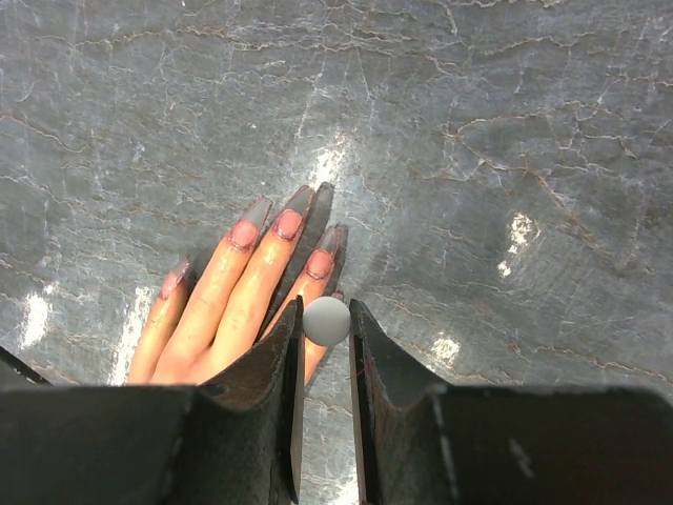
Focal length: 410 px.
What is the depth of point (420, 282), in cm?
17.8
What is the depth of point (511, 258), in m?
0.164
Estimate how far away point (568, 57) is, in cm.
14.3
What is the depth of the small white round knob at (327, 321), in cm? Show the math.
Actual span: about 1.6 cm
Opposite edges: (327, 297), (327, 346)
Apparent span = 346 - 297 = 49 px
Depth = focal length * actual span / apparent span = 410 * 1.6 / 49 = 13.4 cm
